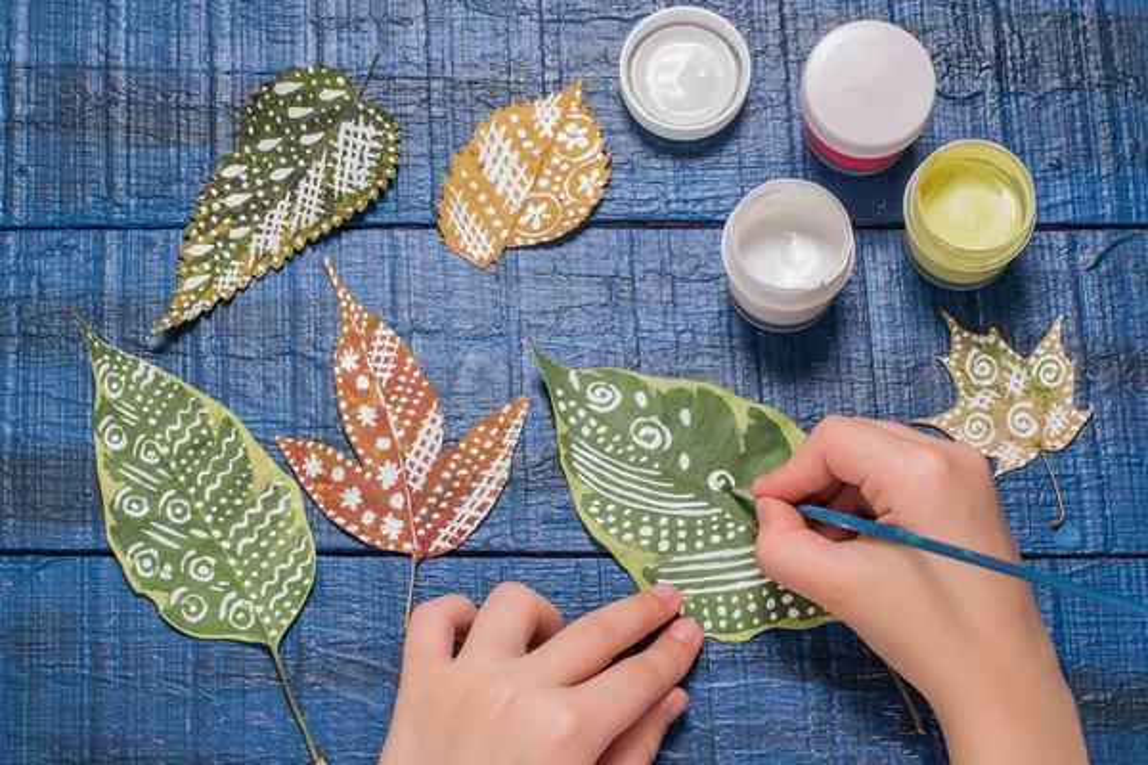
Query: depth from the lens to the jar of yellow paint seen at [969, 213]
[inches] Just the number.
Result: 18.9
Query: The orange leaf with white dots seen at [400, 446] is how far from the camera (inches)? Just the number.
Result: 19.0
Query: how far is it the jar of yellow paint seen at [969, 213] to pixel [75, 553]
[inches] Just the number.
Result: 10.2
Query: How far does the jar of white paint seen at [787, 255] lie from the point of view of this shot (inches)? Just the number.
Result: 18.9
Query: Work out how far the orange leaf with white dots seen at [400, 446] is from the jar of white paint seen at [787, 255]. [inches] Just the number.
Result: 4.6
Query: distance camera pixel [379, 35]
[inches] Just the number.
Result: 19.6
